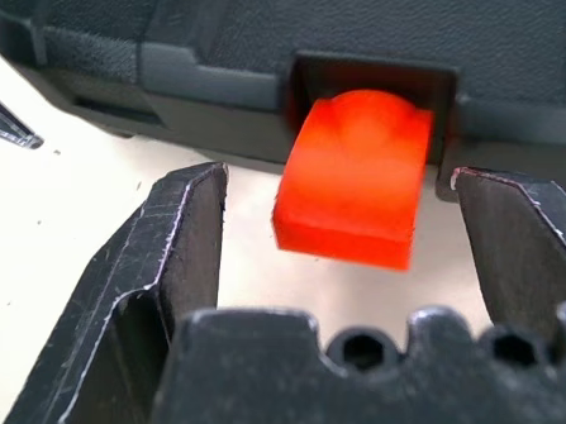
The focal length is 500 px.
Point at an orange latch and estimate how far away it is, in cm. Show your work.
Position in the image: (355, 182)
Edge pixels: (337, 259), (368, 88)
Size in the image = √((368 − 337)² + (259 − 88)²) = 174 px
Actual size ≈ 3.8 cm
Depth = focal length × actual size / size in the image = 500 × 3.8 / 174 = 10.9 cm
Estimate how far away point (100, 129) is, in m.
0.182
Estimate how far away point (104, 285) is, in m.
0.063
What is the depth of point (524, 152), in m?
0.105
